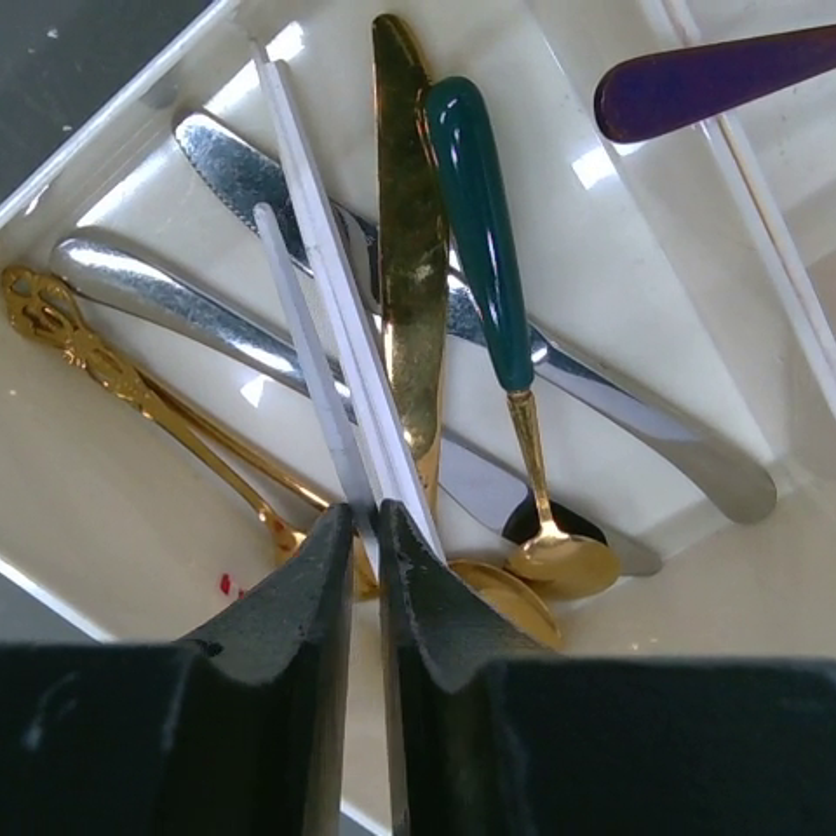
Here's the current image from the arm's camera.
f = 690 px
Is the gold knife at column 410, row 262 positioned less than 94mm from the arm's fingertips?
yes
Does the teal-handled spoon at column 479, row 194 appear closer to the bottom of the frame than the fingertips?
no
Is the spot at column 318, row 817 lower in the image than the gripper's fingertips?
yes
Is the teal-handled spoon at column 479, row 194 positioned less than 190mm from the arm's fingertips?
yes
